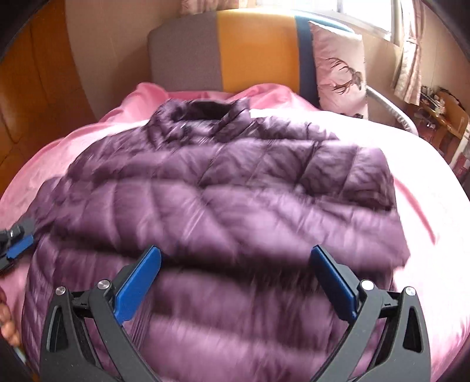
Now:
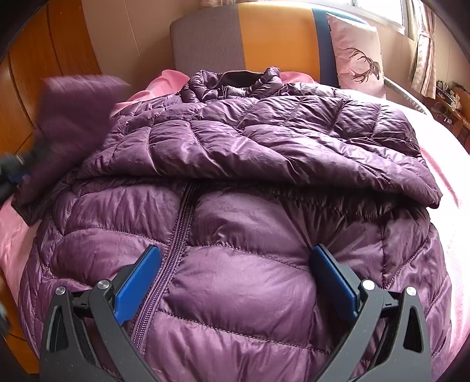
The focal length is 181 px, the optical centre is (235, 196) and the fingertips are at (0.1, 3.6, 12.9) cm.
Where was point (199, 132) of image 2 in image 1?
[157, 201]
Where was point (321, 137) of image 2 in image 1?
[281, 205]
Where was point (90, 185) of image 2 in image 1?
[67, 241]
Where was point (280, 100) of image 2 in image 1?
[245, 148]
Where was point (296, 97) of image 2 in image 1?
[262, 143]
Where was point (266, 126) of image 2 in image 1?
[225, 191]
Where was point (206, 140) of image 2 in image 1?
[162, 216]
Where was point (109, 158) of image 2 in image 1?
[77, 223]
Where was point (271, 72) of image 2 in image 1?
[238, 107]
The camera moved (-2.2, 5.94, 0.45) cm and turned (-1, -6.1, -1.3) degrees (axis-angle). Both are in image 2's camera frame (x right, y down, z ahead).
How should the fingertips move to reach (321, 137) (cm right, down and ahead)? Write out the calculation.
In image 1: (281, 205)
Lens distortion: too large to triangulate
Depth by eye ≈ 13.9 cm
Right of the camera ≈ 7.5 cm
Down from the camera ≈ -5.1 cm
Offset = (right, down, depth) - fingertips = (7.5, -5.1, 13.9) - (0.1, 3.6, 12.9) = (7.4, -8.7, 1.0) cm
If I closed now, would that point be between the fingertips? no
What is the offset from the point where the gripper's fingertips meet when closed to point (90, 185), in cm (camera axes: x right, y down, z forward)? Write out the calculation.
In image 1: (67, 241)
Lens distortion: too large to triangulate
Depth by eye ≈ 14.0 cm
Right of the camera ≈ -14.7 cm
Down from the camera ≈ -1.2 cm
Offset = (right, down, depth) - fingertips = (-14.7, -1.2, 14.0) - (0.1, 3.6, 12.9) = (-14.8, -4.8, 1.1) cm
If I closed now, would that point be between the fingertips? no
